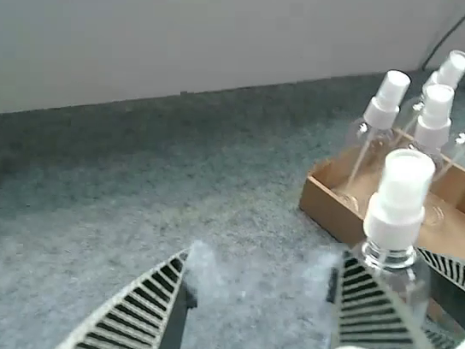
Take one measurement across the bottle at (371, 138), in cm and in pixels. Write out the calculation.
True size ≈ 3.7 cm
Endpoints: (349, 129), (389, 146)
Size in pixels = √((389 − 349)² + (146 − 129)²) = 43 px
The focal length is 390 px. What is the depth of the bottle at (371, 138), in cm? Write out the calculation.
Depth = focal length × true size / size in pixels = 390 × 3.7 / 43 = 33.6 cm
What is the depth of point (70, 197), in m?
0.358
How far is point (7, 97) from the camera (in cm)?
42.1
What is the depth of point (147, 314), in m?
0.098
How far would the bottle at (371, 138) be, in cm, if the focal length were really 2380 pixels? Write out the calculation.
Depth = focal length × true size / size in pixels = 2380 × 3.7 / 43 = 204.8 cm
